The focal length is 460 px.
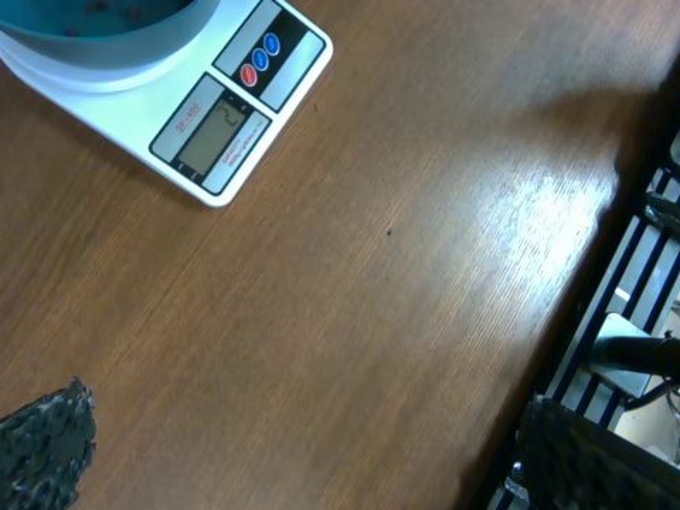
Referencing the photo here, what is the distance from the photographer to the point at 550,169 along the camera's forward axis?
37.9cm

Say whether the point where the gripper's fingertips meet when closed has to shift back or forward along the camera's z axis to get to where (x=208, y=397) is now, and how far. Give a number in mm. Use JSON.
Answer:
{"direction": "forward", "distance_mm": 209}

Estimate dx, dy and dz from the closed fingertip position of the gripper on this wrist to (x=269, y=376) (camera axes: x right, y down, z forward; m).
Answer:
(-0.042, 0.049, 0.219)

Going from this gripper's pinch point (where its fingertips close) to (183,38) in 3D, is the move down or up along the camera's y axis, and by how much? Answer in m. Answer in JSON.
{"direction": "up", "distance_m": 0.160}

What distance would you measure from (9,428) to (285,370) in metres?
0.252

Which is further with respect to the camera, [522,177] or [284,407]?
[522,177]

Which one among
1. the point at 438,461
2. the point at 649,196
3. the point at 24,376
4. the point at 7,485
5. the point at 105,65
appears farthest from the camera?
the point at 649,196

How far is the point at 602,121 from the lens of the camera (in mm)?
395

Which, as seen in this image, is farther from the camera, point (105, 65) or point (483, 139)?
point (483, 139)

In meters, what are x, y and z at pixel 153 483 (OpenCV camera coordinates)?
(-0.121, 0.149, 0.290)

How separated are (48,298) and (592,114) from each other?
0.440m

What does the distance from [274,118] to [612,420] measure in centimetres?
32.8

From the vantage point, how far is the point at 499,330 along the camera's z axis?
1.158 ft

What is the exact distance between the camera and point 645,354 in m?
0.312

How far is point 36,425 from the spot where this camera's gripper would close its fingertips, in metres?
0.050

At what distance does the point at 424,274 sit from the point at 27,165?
0.944ft

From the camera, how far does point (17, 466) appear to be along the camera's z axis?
6.9 cm

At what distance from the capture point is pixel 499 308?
0.355 m

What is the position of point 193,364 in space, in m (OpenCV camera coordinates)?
(-0.099, 0.074, 0.304)

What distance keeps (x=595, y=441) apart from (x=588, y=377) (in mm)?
304

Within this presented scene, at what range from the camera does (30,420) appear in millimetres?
73

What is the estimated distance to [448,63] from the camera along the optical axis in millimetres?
371

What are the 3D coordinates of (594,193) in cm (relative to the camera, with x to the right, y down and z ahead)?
(20.7, -5.0, 38.5)

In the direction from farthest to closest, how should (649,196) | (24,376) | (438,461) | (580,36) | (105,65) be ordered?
(580,36) > (649,196) > (438,461) > (24,376) > (105,65)

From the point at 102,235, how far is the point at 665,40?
49.5 cm

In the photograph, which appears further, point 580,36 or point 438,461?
point 580,36

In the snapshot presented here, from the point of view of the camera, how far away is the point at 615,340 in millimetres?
339
